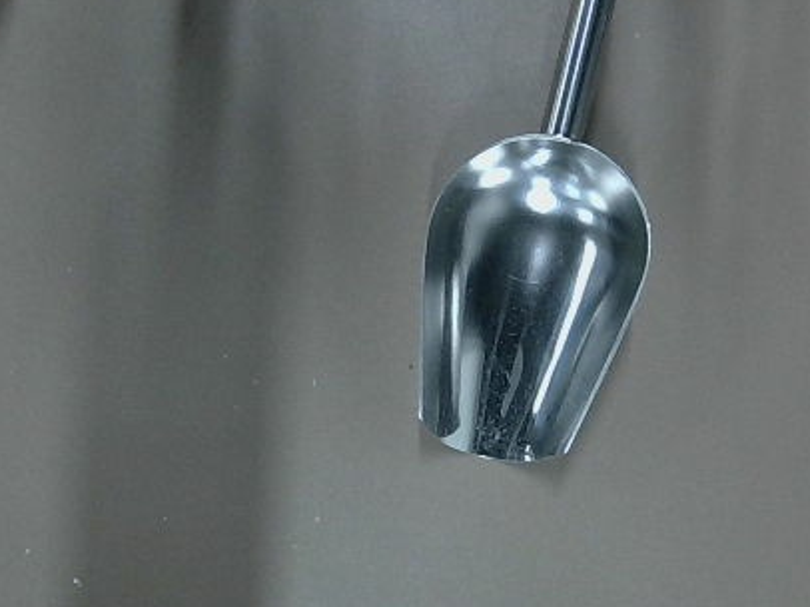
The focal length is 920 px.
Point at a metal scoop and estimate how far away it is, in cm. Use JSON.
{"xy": [535, 262], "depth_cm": 41.4}
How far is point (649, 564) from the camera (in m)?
0.439
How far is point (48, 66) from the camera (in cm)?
43.5
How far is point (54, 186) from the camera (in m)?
0.433
